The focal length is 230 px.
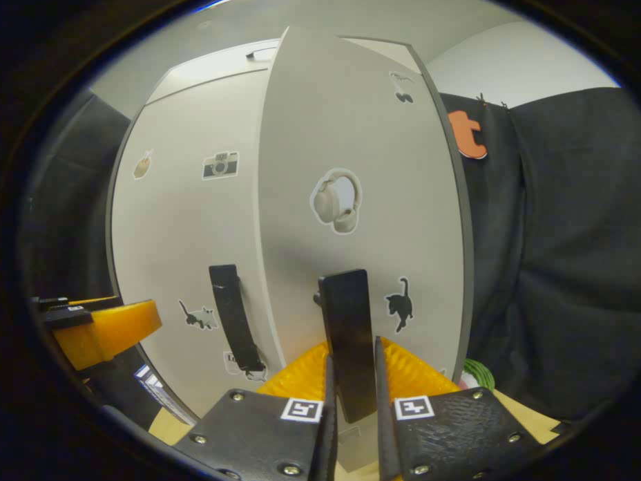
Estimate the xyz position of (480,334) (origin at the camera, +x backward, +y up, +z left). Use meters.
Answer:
(-0.607, -0.413, -0.599)

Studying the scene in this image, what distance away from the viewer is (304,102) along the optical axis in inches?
5.93

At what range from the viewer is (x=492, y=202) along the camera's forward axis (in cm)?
60.3

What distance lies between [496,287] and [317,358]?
804mm

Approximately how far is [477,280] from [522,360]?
19.87 inches

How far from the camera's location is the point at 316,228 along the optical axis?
0.496 feet

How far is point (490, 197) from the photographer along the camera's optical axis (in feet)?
1.985

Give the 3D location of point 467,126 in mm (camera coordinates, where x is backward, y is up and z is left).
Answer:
(-612, 530, -552)

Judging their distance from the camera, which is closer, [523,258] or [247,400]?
[247,400]

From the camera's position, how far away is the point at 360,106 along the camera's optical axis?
170 mm

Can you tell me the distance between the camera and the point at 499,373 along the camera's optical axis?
0.550 m

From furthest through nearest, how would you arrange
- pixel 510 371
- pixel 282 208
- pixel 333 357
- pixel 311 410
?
1. pixel 510 371
2. pixel 282 208
3. pixel 333 357
4. pixel 311 410

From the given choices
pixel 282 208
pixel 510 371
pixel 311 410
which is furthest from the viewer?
pixel 510 371

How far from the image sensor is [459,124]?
2.010 ft

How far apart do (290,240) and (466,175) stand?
2.445ft

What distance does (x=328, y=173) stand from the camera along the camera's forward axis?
0.514 ft

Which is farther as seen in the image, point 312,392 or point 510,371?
point 510,371

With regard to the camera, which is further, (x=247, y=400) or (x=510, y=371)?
(x=510, y=371)

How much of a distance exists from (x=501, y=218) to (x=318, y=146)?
0.776 m

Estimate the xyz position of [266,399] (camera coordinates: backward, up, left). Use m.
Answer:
(-0.065, -0.071, 0.026)

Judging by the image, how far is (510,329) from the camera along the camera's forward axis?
1.866ft

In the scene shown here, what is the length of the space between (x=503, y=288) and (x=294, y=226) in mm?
848

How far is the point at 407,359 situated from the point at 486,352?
0.922 metres
